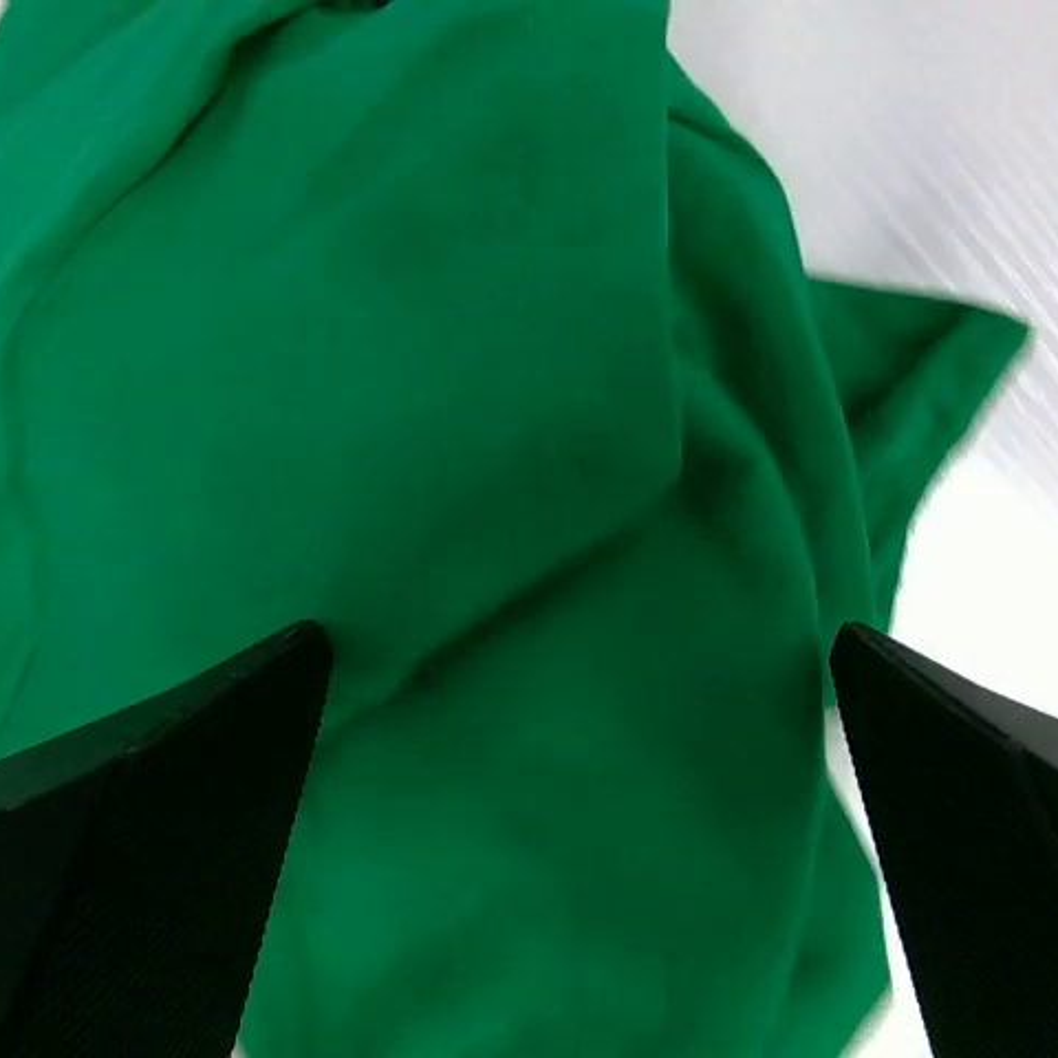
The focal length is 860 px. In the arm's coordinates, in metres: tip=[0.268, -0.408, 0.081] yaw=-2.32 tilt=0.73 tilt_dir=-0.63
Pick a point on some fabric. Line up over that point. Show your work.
Fabric: at (578, 860)
Spot straight below the gripper: (580, 648)
Gap right in the image ≈ 0.001 m
Gap up in the image ≈ -0.033 m
Image right, in the arm's axes = (cos(yaw), sin(yaw)) = (cos(-2.32), sin(-2.32)) = (-0.681, -0.732)
Image up, in the arm's axes = (-sin(yaw), cos(yaw)) = (0.732, -0.681)
Move = gap right × image right + gap up × image up = 0.001 × (-0.681, -0.732) + (-0.033) × (0.732, -0.681) = (-0.025, 0.022) m
Target = tip + move = (0.268, -0.408) + (-0.025, 0.022) = (0.243, -0.386) m
Length of the move = √((-0.025)² + 0.022²) = 0.033 m
Lined up before the move (within 0.02 m)? 0.033 ≥ 0.02, so no
